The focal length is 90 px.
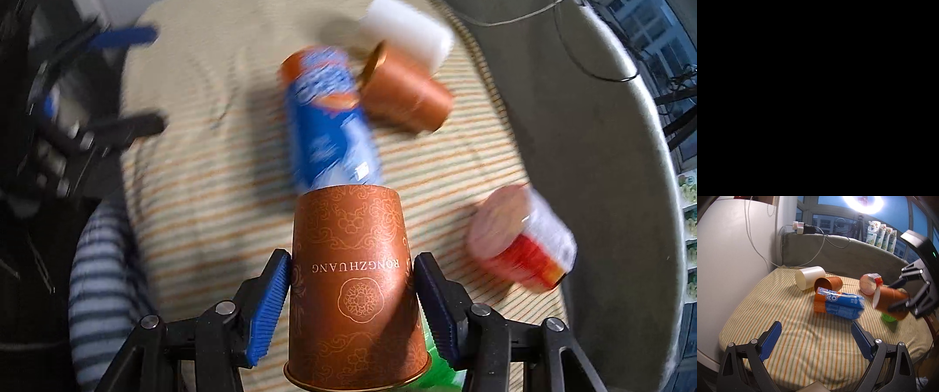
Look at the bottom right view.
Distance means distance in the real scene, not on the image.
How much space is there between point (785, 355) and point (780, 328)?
87 millimetres

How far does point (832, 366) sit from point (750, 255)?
1.504 ft

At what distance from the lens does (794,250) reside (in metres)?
0.46

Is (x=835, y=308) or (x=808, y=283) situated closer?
(x=835, y=308)

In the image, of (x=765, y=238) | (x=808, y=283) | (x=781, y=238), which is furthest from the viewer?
(x=781, y=238)

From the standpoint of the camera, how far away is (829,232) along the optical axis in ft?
3.27

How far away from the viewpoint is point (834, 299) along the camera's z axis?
0.687 feet

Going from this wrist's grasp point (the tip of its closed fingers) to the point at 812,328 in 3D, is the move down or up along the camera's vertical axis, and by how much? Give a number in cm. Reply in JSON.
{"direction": "down", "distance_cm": 3.8}

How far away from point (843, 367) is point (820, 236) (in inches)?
20.14

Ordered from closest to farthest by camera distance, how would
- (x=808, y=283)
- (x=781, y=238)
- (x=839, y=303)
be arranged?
1. (x=839, y=303)
2. (x=808, y=283)
3. (x=781, y=238)

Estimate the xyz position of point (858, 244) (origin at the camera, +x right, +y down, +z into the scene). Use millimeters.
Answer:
(214, -267, 393)

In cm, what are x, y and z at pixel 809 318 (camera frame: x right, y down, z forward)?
(-1.9, 5.4, 22.9)

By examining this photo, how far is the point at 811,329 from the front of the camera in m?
0.20

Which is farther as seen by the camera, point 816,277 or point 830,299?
point 816,277

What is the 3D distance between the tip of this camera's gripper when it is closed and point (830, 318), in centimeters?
11.0

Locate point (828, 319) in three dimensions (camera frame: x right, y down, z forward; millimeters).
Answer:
(31, 60, 229)

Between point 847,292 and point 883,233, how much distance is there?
0.58 m

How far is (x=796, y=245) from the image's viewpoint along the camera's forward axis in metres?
0.44

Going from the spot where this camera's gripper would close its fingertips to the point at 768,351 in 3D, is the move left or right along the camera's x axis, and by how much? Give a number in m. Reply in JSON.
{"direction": "left", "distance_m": 0.045}

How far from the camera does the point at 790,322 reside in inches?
8.27

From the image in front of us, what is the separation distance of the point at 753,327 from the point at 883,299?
295 mm

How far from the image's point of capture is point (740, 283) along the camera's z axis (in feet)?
0.88

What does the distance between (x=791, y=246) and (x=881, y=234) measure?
0.64 metres

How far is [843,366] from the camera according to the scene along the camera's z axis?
135 millimetres

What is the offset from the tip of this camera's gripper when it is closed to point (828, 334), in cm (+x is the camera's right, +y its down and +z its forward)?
(2.7, 5.1, 6.3)

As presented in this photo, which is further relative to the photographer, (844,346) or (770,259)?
(770,259)

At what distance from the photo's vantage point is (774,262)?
503mm
